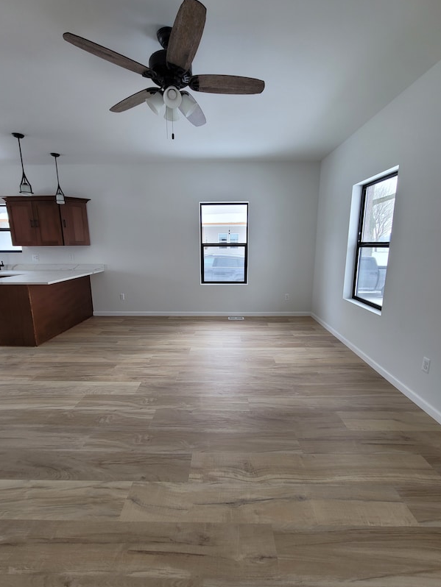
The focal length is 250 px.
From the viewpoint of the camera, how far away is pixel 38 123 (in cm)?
276

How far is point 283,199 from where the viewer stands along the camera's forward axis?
438 centimetres

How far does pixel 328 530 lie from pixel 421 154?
275cm

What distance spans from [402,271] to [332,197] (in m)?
1.95

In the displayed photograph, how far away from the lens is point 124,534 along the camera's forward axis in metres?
1.22

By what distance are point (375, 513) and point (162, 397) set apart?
5.40 ft

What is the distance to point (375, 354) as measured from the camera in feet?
9.14

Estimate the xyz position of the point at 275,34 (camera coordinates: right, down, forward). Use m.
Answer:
(0.36, -1.71, 1.59)

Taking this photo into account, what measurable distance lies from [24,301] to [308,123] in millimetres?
4195

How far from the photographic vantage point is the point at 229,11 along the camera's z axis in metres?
1.43

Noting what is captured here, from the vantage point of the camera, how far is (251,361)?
2.95 meters

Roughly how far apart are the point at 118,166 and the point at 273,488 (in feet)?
16.0

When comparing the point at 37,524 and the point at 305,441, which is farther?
the point at 305,441

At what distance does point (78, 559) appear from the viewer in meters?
1.12

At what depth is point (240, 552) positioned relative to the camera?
1.15m

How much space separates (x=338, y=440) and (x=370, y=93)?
9.74ft

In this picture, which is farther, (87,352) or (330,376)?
(87,352)

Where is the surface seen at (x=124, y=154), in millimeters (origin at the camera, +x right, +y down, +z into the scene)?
(-1512, -2185, 3779)

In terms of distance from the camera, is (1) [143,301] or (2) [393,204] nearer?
(2) [393,204]

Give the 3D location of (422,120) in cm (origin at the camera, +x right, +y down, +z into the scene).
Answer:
(169, -146, 207)

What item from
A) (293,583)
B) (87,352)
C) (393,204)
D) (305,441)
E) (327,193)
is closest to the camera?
(293,583)

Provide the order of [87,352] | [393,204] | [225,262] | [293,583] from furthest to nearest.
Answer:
[225,262] → [87,352] → [393,204] → [293,583]

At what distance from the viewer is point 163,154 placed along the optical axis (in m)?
3.81
